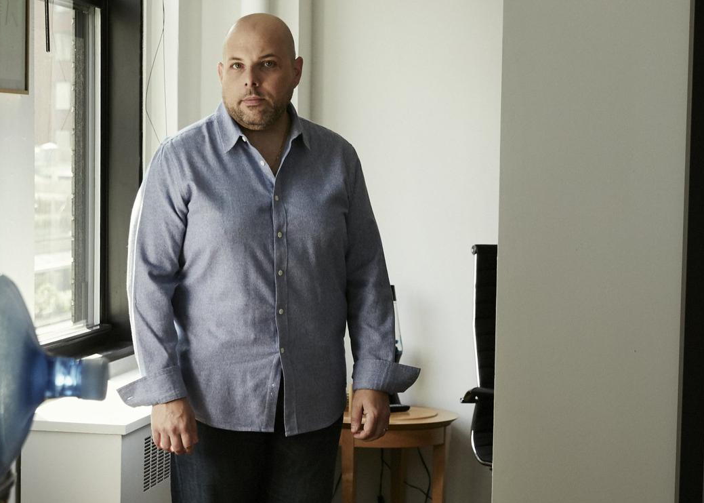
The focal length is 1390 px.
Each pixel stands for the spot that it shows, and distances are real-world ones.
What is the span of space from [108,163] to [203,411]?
1.73 metres

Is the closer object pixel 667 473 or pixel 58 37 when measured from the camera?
pixel 667 473

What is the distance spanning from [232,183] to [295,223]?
158 millimetres

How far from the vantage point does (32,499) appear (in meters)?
3.08

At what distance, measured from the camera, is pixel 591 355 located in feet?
8.14

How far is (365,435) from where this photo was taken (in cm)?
298

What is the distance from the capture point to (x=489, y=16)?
15.8ft

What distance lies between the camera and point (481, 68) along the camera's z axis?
4823 mm

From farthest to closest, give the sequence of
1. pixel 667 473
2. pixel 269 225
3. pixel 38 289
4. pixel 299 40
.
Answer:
pixel 299 40
pixel 38 289
pixel 269 225
pixel 667 473

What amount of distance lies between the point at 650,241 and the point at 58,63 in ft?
7.46

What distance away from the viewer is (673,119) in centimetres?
245

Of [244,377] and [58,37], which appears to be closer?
[244,377]

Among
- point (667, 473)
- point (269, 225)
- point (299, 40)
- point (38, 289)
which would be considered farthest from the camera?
point (299, 40)

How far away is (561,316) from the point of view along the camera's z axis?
2485mm

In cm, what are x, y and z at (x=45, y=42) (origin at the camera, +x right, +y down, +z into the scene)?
(-85, -58, 384)

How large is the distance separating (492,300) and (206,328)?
4.58 ft

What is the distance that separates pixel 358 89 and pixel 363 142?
18cm

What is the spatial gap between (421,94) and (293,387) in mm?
2137

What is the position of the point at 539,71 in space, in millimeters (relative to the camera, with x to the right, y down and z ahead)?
(324, -312, 2471)

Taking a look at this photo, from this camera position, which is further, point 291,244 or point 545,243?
point 291,244

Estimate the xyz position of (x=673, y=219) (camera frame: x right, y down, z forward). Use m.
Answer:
(0.55, -0.05, 2.45)

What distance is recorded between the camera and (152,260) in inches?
115

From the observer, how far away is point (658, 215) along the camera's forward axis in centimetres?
246
